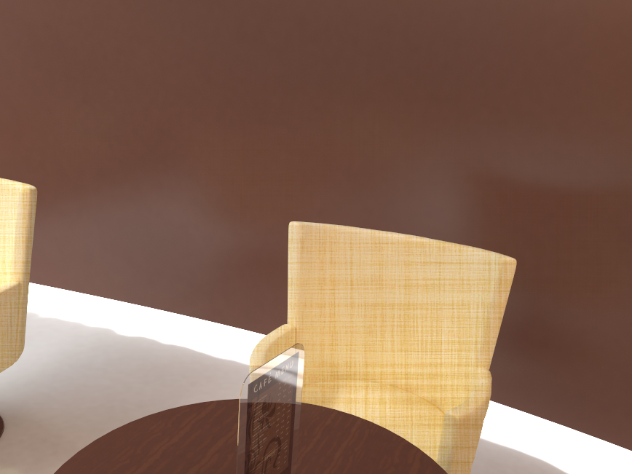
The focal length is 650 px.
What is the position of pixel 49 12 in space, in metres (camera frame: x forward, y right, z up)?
(3.45, -1.42, 1.20)

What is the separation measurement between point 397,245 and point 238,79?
1.43 meters

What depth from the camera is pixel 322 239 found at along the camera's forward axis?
7.10 feet

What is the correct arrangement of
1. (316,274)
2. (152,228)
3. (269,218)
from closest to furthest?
(316,274) < (269,218) < (152,228)

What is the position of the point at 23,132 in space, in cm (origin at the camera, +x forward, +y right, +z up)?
(369, -167, 60)

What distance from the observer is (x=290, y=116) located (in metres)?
3.10

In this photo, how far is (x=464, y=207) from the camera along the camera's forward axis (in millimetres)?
2809

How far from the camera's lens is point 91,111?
11.5 ft

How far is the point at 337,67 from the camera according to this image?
116 inches

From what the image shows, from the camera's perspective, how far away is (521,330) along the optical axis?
278cm

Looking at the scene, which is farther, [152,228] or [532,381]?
[152,228]

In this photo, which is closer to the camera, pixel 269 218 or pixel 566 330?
pixel 566 330

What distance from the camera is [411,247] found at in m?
2.17

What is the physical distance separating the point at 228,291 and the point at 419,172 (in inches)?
49.0

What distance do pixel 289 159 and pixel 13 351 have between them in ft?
4.86

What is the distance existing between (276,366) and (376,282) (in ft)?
3.53

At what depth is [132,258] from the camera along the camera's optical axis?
3652 mm

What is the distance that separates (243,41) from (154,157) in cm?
80

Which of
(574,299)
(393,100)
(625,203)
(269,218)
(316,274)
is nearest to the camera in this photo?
(316,274)

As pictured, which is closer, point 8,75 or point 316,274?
point 316,274

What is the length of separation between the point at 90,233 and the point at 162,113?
0.86 m

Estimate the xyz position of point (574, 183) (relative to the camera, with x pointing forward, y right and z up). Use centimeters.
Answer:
(255, 102, 21)

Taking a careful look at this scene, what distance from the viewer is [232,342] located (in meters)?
3.55
